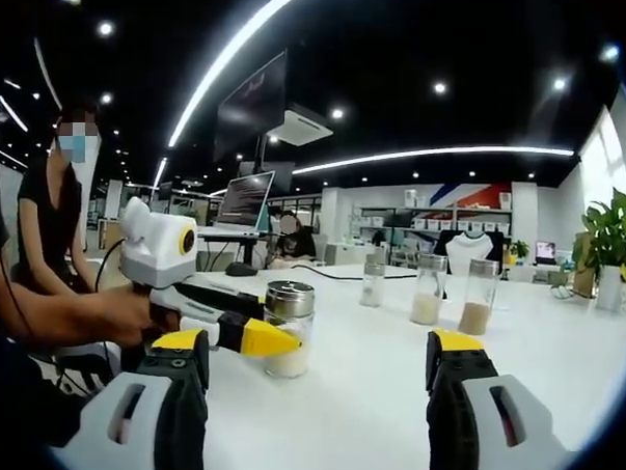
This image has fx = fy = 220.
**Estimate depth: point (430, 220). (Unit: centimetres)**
466.8

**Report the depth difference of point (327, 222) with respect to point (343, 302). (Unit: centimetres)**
538.6

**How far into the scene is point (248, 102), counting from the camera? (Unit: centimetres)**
77.9

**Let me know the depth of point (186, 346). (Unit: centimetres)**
8.1

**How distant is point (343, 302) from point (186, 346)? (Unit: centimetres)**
40.0

